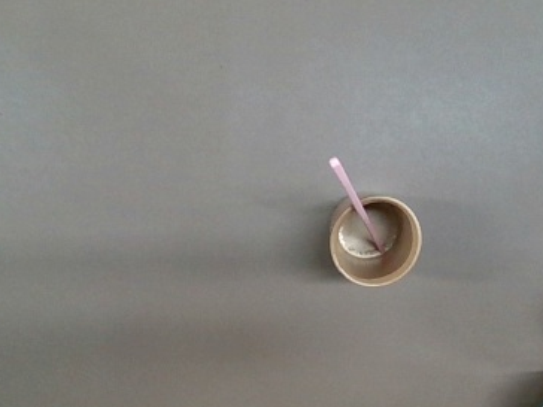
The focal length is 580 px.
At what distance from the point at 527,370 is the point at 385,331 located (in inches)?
6.61

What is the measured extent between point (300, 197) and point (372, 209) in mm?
82

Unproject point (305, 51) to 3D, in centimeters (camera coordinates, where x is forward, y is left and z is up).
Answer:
(62.0, -3.6, 15.9)

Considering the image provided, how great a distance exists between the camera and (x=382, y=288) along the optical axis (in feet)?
2.059

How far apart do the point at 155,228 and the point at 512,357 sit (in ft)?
1.390

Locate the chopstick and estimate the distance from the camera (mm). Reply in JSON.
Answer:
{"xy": [357, 203], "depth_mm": 504}

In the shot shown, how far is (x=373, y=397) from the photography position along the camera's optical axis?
0.637m

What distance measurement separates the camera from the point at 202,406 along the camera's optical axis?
2.154 feet

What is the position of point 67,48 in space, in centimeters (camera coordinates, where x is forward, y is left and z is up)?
(64.3, 21.4, 16.3)

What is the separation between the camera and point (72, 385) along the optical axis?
2.194 feet

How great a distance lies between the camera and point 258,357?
64.6cm

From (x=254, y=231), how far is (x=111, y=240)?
0.523 ft

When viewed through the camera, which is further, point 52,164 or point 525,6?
point 52,164

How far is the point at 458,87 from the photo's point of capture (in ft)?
1.991

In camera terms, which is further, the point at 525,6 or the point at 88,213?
the point at 88,213

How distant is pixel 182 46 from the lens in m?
0.632

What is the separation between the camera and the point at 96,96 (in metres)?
0.644
